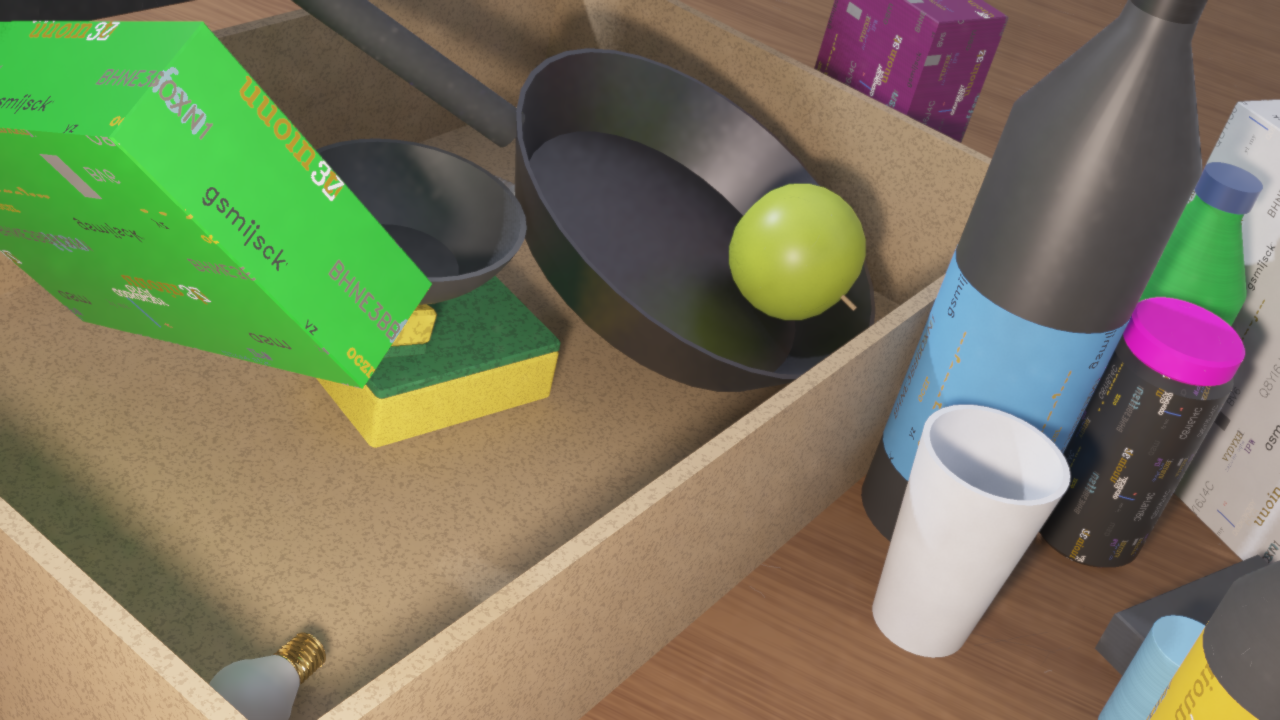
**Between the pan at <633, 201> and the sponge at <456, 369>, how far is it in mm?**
171 millimeters

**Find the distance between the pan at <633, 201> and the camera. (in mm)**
839 millimeters

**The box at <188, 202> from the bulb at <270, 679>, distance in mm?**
190 millimeters

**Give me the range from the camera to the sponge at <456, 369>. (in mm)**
730 millimeters

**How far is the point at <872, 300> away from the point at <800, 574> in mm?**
192 millimeters

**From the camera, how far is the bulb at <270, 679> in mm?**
561 millimeters

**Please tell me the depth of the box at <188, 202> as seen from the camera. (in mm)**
496 millimeters

